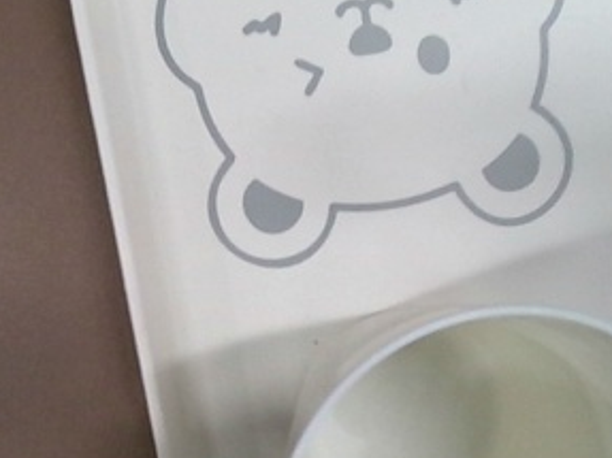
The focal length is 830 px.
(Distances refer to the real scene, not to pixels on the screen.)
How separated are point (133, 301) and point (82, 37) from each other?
2.50 inches

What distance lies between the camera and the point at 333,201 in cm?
21.2

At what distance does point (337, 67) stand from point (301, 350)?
72 millimetres

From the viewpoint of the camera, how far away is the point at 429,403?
21.4 centimetres

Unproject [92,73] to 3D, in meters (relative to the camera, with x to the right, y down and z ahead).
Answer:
(-0.051, -0.037, 0.197)

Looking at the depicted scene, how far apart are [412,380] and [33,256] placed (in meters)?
0.102

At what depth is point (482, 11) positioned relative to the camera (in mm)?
214

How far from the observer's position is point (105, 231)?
0.209 m

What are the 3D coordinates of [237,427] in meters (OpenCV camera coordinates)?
(-0.018, 0.051, 0.209)

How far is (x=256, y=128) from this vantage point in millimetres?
210

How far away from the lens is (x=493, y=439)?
0.705 ft

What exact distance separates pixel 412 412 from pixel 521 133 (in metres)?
0.077

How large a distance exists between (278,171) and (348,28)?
0.130 ft

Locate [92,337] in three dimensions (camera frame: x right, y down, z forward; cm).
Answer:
(-5.5, 2.8, 20.9)

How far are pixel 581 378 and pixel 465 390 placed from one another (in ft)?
0.117

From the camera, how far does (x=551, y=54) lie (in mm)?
216

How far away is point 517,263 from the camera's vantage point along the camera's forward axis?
8.50 inches

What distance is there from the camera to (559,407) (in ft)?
0.666
